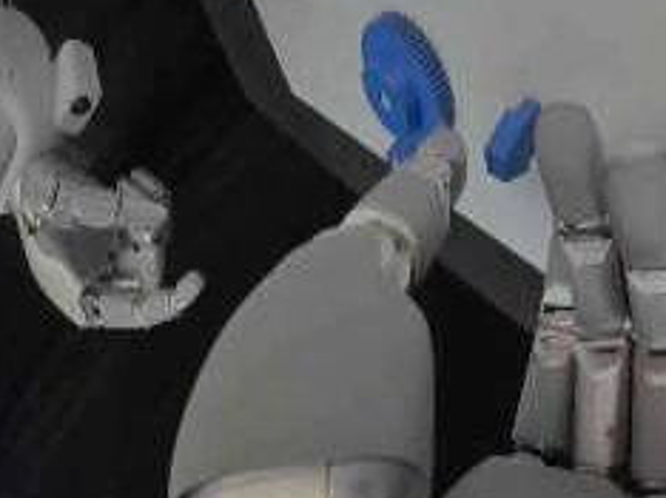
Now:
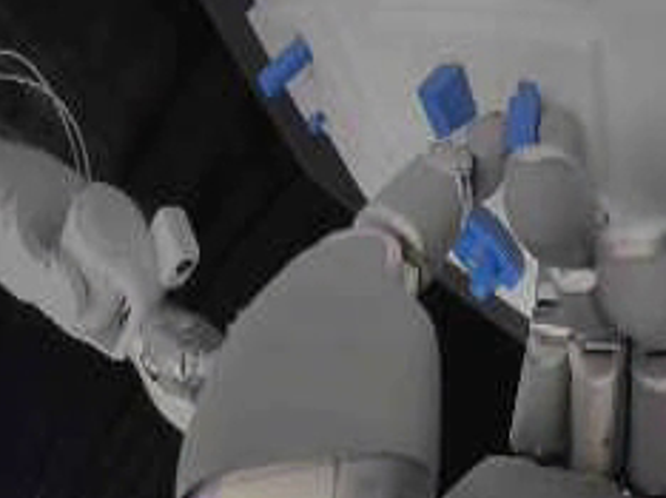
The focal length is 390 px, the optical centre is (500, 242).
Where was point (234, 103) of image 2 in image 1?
[183, 27]
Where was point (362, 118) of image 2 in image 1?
out of view
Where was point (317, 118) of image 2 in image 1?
out of view
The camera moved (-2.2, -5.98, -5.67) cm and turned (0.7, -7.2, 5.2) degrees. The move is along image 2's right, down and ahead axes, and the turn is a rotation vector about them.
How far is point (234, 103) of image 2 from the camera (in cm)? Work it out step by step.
In image 1: (183, 27)
Lens distortion: too large to triangulate
Estimated depth ≈ 96.2 cm
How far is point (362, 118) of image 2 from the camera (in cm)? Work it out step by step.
In image 1: out of view, so can't triangulate
Estimated depth ≈ 25.5 cm
